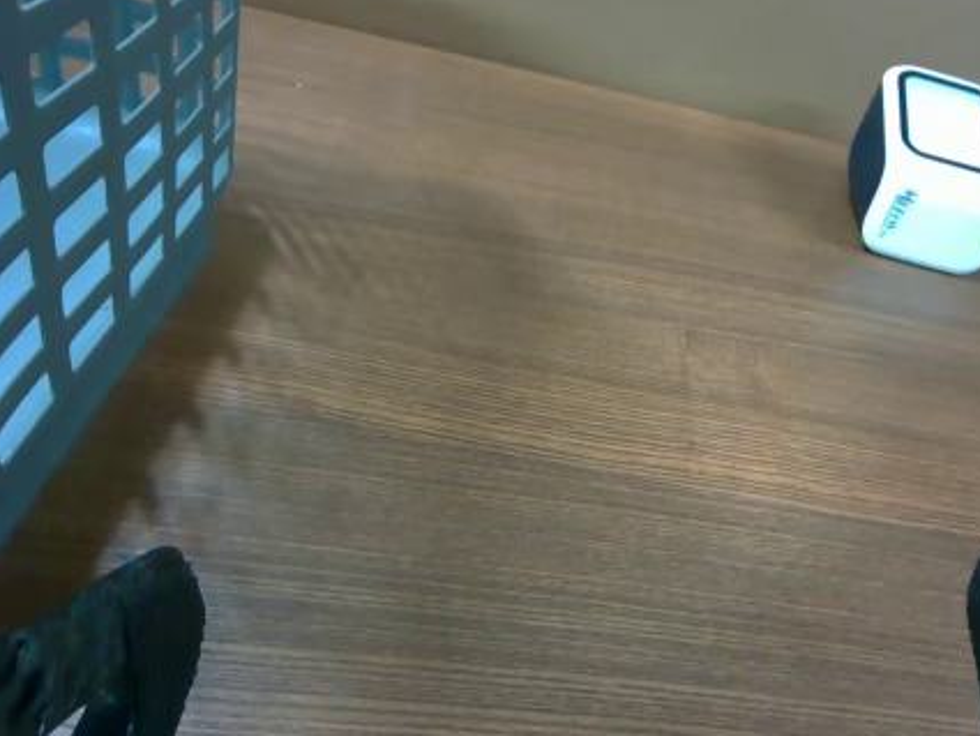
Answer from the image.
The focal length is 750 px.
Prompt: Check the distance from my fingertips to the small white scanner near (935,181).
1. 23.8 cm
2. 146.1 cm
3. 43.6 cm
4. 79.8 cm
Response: 3. 43.6 cm

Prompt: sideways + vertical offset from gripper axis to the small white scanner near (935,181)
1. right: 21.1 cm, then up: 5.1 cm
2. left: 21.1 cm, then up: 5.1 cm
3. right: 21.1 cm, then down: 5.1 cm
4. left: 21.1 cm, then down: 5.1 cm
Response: 3. right: 21.1 cm, then down: 5.1 cm

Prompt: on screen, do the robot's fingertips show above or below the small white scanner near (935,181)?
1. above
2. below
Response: 2. below

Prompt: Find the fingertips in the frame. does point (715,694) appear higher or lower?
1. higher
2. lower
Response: 2. lower

